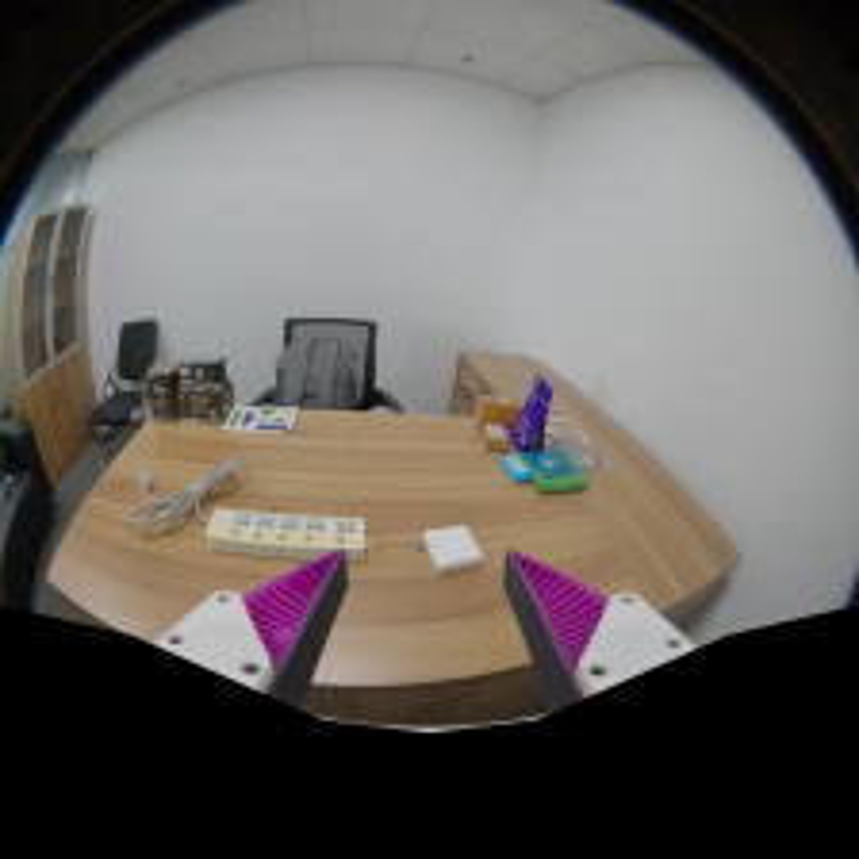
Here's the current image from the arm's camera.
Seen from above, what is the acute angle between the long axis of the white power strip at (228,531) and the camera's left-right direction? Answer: ~11°
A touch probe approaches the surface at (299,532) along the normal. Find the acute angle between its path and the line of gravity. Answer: ~1°
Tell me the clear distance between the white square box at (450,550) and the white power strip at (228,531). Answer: ~0.095 m
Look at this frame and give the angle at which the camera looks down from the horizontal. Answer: ~28°
